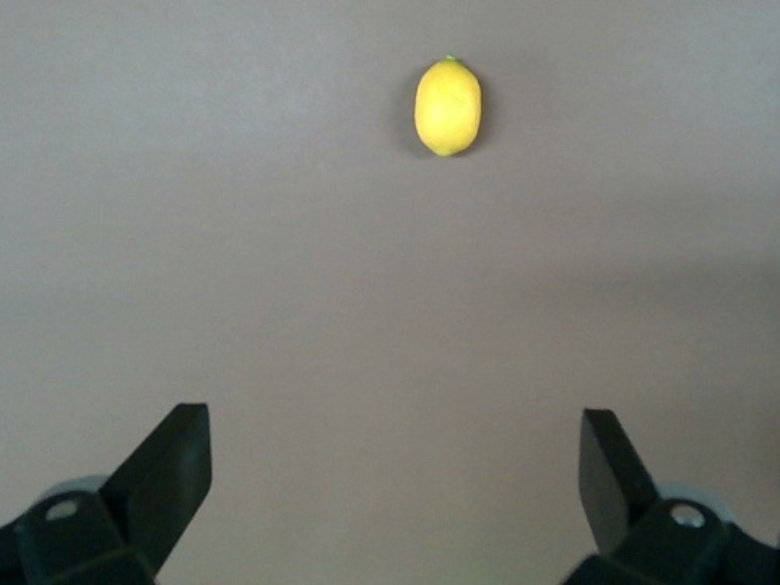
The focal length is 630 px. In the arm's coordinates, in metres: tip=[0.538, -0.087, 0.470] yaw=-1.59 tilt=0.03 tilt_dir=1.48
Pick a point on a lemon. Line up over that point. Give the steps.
Lemon: pixel (447, 114)
Spot straight below the gripper: (439, 223)
Gap right in the picture ≈ 0.011 m
Gap up in the picture ≈ 0.105 m
Picture right, in the arm's axes = (cos(yaw), sin(yaw)) = (cos(-1.59), sin(-1.59)) = (-0.019, -1.000)
Picture up, in the arm's axes = (-sin(yaw), cos(yaw)) = (1.000, -0.019)
Move = gap right · picture right + gap up · picture up = 0.011 · (-0.019, -1.000) + 0.105 · (1.000, -0.019) = (0.105, -0.013) m
New position = tip + move = (0.538, -0.087) + (0.105, -0.013) = (0.643, -0.100) m
Length of the move = √(0.105² + (-0.013)²) = 0.106 m
Lined up already (within 0.02 m)? 0.106 ≥ 0.02, so no
